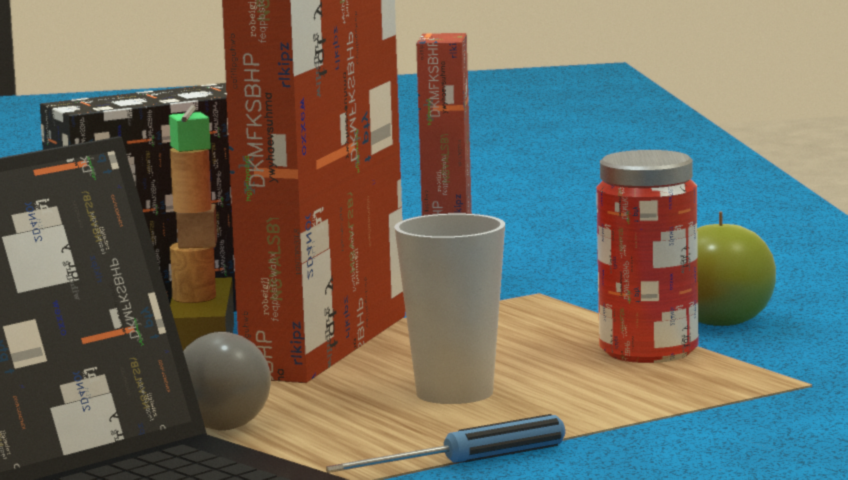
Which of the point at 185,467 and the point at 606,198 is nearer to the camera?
the point at 185,467

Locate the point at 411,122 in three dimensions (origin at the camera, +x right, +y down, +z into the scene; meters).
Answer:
(-0.013, -0.121, 2.825)

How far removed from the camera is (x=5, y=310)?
1639mm

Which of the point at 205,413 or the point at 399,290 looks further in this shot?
the point at 399,290

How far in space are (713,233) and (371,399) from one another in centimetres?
30.1

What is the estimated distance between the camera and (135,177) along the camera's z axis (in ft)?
6.58

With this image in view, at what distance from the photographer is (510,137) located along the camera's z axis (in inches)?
107.32

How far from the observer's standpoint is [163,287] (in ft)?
5.62

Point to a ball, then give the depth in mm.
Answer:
(228, 379), 1721 mm

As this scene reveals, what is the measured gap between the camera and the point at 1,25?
14.654 feet

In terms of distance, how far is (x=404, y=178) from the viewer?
2541 millimetres

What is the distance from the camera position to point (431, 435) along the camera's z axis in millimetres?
1728

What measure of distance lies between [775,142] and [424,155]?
430.7 centimetres

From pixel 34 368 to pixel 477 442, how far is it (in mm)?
271

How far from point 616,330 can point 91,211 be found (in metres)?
0.39

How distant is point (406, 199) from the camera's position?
8.030 ft

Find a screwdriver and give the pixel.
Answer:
(483, 442)

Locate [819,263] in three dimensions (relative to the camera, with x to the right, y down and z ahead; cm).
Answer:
(31.2, 1.9, 215.7)

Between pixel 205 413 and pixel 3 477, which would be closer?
pixel 3 477
